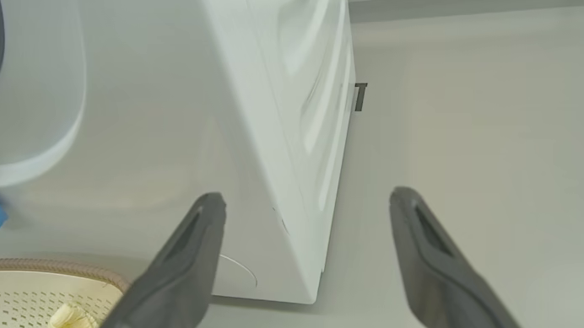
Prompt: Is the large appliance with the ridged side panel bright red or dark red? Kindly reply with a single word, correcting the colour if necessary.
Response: White

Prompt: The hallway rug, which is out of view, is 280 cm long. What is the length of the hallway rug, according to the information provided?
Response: It is 280 cm.

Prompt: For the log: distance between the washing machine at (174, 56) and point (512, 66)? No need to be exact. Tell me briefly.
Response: They're about 26 inches apart.

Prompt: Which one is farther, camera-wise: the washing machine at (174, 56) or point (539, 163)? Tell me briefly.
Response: Farther: point (539, 163)

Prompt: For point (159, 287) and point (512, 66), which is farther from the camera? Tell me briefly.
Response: Point (512, 66) is more distant.

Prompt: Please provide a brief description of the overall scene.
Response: A large white appliance with a ridged side panel stands beside a plain, pale grey surface. Part of a cream-coloured perforated basket is visible at the lower left, with something pale yellow inside it. Two dark gripper fingers extend into view from the bottom of the photo.

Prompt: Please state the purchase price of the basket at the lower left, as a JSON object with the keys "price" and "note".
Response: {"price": null, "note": "The purchase price cannot be determined from the photo."}

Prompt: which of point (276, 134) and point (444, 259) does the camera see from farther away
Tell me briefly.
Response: Point (276, 134) sits farther back.

